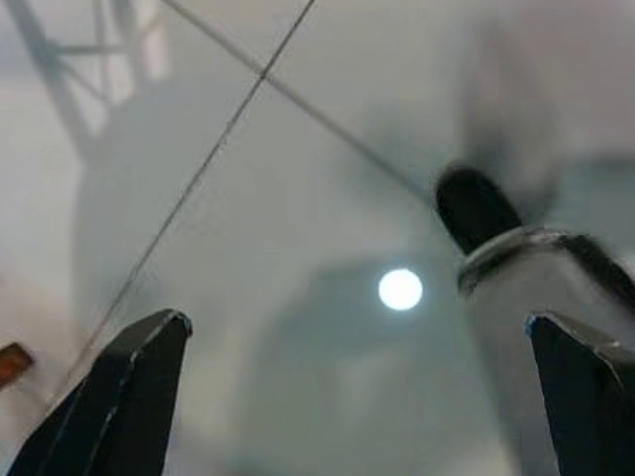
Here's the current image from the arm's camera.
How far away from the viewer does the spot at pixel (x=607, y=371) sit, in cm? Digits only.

8.3

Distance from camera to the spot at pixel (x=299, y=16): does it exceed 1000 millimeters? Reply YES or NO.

NO

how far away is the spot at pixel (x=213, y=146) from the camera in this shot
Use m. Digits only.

0.691

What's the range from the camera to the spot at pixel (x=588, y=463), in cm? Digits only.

8.7

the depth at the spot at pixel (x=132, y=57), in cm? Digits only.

67.6

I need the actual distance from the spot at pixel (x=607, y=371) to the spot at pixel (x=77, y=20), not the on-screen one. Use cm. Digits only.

73.1

